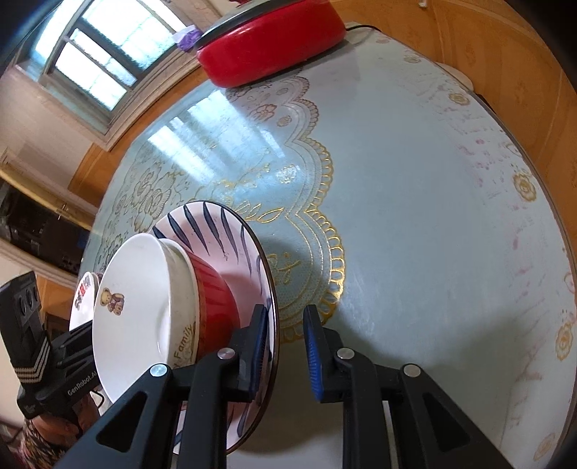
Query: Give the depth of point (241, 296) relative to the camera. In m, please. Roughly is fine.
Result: 0.16 m
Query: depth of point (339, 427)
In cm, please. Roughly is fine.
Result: 10 cm
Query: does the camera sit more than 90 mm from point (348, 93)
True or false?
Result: True
